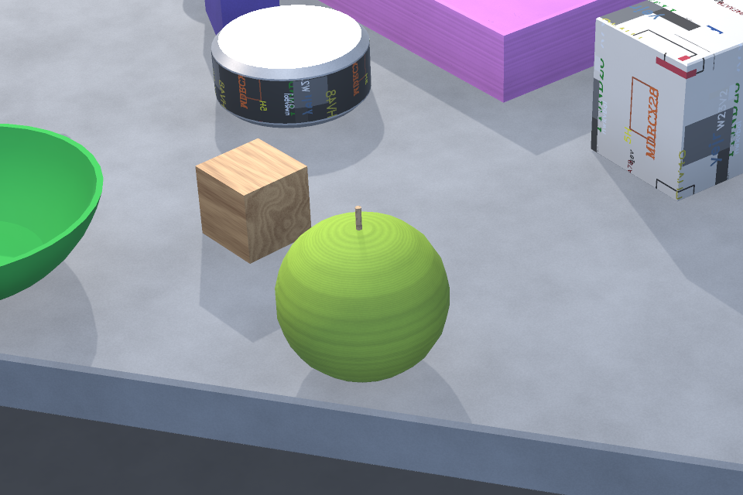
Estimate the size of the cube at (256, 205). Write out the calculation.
Actual size ≈ 5.2 cm
Edge pixels: (232, 149), (276, 249)
Apparent size = √((276 - 232)² + (249 - 149)²) = 109 px
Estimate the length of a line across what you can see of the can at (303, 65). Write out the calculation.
Actual size ≈ 8.3 cm
Edge pixels: (213, 71), (370, 61)
Apparent size = √((370 - 213)² + (71 - 61)²) = 157 px
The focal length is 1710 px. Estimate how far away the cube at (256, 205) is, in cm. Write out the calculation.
Depth = focal length × actual size / apparent size = 1710 × 5.2 / 109 = 81.6 cm
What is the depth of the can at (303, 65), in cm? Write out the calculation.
Depth = focal length × actual size / apparent size = 1710 × 8.3 / 157 = 90.4 cm
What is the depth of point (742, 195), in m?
0.83
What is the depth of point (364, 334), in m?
0.68
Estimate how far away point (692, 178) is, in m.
0.82
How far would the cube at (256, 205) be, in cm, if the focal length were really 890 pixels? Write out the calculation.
Depth = focal length × actual size / apparent size = 890 × 5.2 / 109 = 42.5 cm
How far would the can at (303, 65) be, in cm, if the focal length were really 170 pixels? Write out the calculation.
Depth = focal length × actual size / apparent size = 170 × 8.3 / 157 = 9.0 cm
